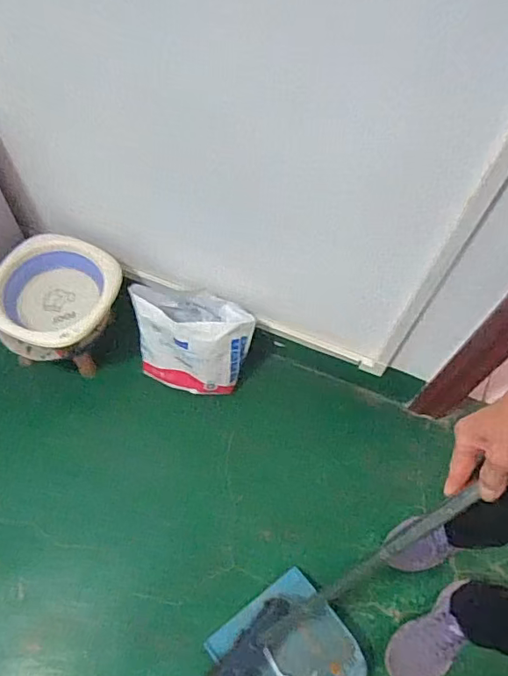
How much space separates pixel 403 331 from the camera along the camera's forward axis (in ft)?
3.37

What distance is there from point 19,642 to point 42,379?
56.5 cm

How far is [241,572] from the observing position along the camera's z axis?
1.05 metres

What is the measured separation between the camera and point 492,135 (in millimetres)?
723

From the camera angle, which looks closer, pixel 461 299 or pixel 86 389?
pixel 461 299

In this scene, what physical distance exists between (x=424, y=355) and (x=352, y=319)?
0.16 meters

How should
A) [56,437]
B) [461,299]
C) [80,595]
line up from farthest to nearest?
[56,437], [80,595], [461,299]

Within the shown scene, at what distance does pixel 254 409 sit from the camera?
4.006 feet

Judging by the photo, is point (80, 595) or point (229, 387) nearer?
point (80, 595)

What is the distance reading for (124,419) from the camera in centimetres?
119.0

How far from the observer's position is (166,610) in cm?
101.3

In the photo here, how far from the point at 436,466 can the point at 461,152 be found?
706 millimetres

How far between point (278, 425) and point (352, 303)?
0.36 meters

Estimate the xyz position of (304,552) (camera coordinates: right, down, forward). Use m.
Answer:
(0.103, 0.456, 1.082)

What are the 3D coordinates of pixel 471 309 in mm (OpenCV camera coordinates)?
(365, -44, 920)

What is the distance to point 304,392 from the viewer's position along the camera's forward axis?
4.101 feet

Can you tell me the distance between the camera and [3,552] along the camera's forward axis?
1.03 metres

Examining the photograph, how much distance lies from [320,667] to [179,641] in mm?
274

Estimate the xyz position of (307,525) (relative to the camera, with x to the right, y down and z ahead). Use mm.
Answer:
(112, 407, 1109)

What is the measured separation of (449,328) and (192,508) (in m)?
0.64

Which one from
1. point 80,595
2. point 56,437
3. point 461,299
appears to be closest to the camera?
point 461,299

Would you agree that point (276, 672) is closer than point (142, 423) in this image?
Yes

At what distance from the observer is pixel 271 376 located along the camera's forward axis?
1.26 metres
